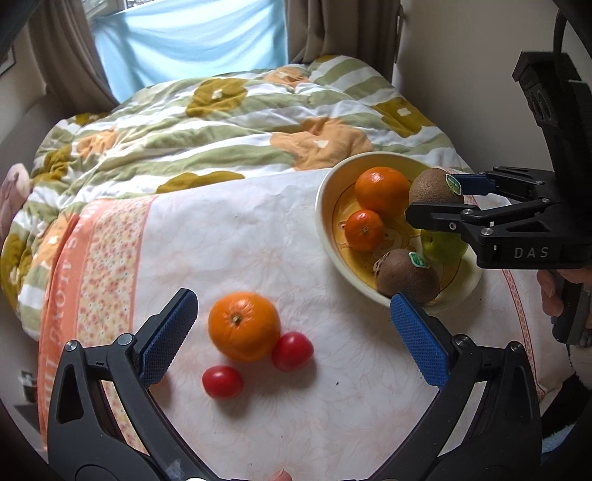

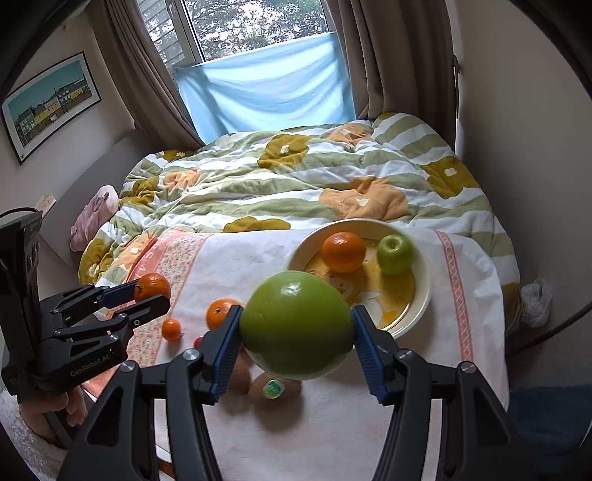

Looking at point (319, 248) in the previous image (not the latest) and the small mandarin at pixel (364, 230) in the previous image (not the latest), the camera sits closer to the small mandarin at pixel (364, 230) in the previous image (not the latest).
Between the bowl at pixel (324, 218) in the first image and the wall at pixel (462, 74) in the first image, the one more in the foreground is the bowl.
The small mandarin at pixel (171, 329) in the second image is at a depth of thirty centimetres.
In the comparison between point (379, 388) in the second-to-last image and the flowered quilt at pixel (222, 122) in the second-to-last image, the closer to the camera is point (379, 388) in the second-to-last image.
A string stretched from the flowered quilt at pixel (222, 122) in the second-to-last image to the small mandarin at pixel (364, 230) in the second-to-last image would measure sixty-five centimetres.
